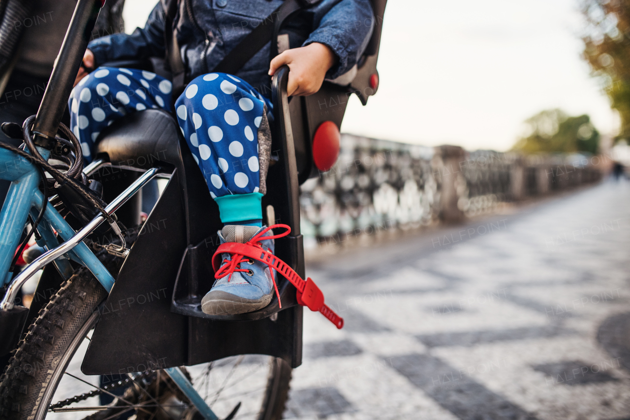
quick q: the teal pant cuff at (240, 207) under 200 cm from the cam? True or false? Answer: True.
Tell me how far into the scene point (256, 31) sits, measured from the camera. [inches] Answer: Around 35 in.
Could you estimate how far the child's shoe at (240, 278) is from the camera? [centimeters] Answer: Around 77 cm.
